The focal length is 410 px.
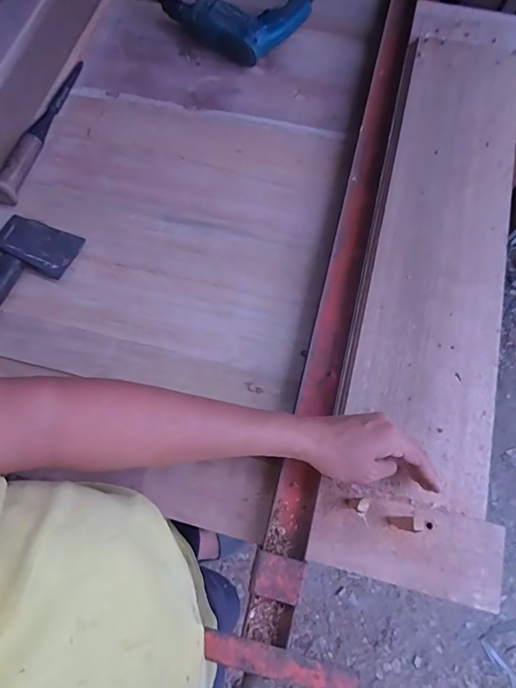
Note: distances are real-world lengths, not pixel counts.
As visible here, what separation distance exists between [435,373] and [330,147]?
404 millimetres

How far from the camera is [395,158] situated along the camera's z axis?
25.72 inches

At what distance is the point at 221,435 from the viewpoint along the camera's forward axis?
1.351 feet

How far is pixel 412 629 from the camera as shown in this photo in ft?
3.930

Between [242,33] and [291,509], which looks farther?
[242,33]

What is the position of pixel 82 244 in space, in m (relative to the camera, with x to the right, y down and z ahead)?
(-0.271, -0.156, 0.634)

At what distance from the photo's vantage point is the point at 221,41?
0.723 metres

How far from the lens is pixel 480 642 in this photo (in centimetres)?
118.7

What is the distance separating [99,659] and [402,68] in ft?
2.908

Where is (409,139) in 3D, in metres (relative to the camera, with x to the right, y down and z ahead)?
(0.254, -0.343, 0.666)

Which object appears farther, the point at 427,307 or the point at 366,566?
the point at 427,307

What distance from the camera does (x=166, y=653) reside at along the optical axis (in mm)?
307

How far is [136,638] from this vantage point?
28.7 centimetres

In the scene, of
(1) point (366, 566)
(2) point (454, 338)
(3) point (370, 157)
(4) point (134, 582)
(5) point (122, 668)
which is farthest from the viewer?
(3) point (370, 157)

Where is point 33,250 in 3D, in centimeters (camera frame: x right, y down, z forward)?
(-33.4, -14.1, 61.1)

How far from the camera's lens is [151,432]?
0.386 meters

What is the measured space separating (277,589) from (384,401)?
0.255m

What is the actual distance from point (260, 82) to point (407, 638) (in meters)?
1.455

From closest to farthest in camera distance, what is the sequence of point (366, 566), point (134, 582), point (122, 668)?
point (122, 668) → point (134, 582) → point (366, 566)

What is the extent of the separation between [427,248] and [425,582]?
1.432ft

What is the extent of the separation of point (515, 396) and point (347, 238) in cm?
114.0

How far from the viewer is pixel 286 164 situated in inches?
25.93

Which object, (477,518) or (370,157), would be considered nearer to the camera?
(477,518)
